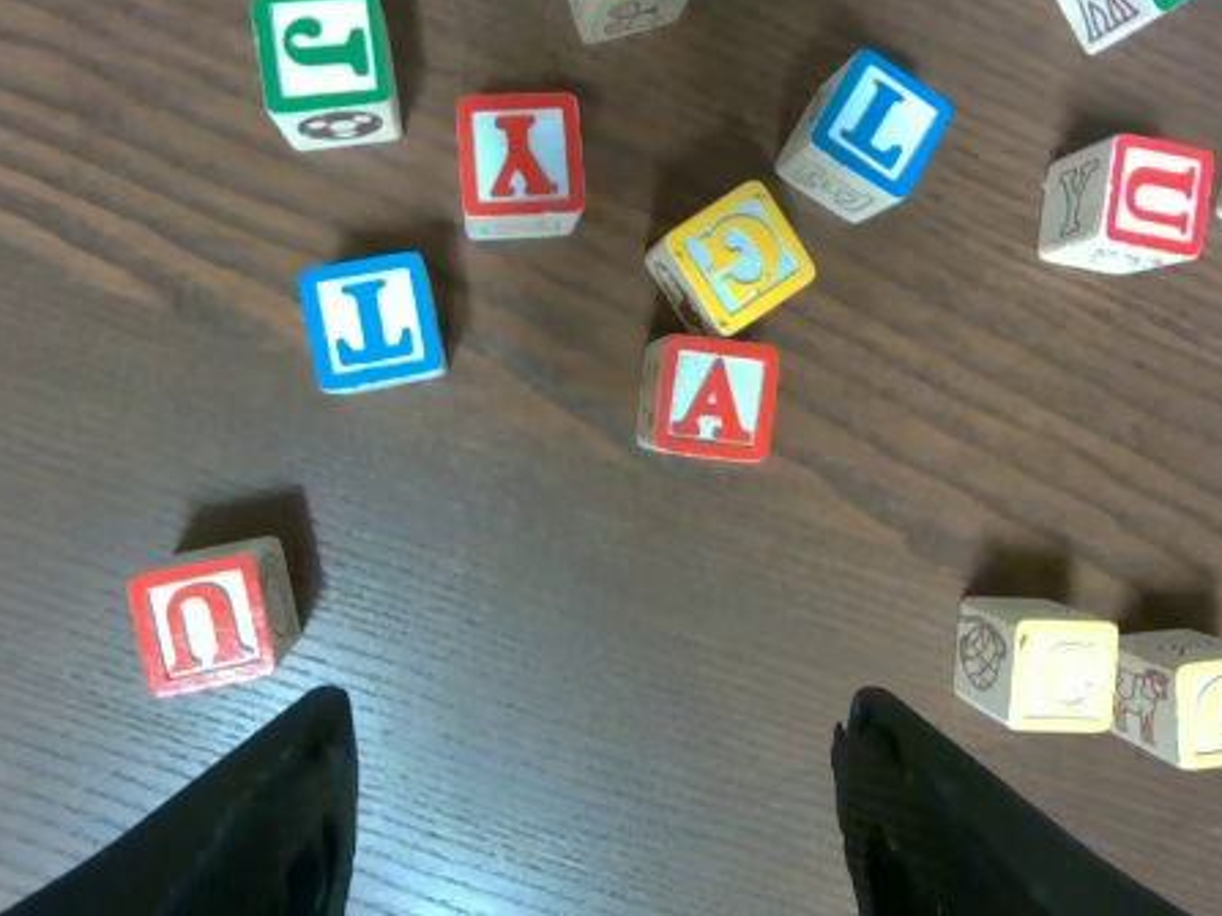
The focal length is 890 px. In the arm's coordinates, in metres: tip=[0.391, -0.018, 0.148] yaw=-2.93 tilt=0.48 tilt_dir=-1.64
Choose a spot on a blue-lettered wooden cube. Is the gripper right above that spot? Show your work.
Blue-lettered wooden cube: at (362, 296)
Where the gripper would land: (508, 549)
Offset right in the picture ~ -0.037 m
Offset up in the picture ~ 0.065 m
Picture right, in the arm's axes = (cos(yaw), sin(yaw)) = (cos(-2.93), sin(-2.93)) = (-0.978, -0.210)
Picture up, in the arm's axes = (-sin(yaw), cos(yaw)) = (0.210, -0.978)
Move = offset right * picture right + offset up * picture up = -0.037 * (-0.978, -0.210) + 0.065 * (0.210, -0.978) = (0.050, -0.056) m
Goal = tip + move = (0.391, -0.018) + (0.050, -0.056) = (0.441, -0.074) m
Distance to move = sqrt(0.050**2 + (-0.056)**2) = 0.075 m
Lined up (within 0.02 m)? 0.075 >= 0.02, so no
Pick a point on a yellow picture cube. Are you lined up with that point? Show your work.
Yellow picture cube: at (1196, 684)
Where the gripper would land: (508, 549)
Offset right in the picture ~ 0.187 m
Offset up in the picture ~ -0.035 m
Picture right, in the arm's axes = (cos(yaw), sin(yaw)) = (cos(-2.93), sin(-2.93)) = (-0.978, -0.210)
Picture up, in the arm's axes = (-sin(yaw), cos(yaw)) = (0.210, -0.978)
Move = offset right * picture right + offset up * picture up = 0.187 * (-0.978, -0.210) + (-0.035) * (0.210, -0.978) = (-0.190, -0.005) m
Goal = tip + move = (0.391, -0.018) + (-0.190, -0.005) = (0.201, -0.023) m
Distance to move = sqrt((-0.190)**2 + (-0.005)**2) = 0.190 m
Lined up (within 0.02 m)? 0.190 >= 0.02, so no
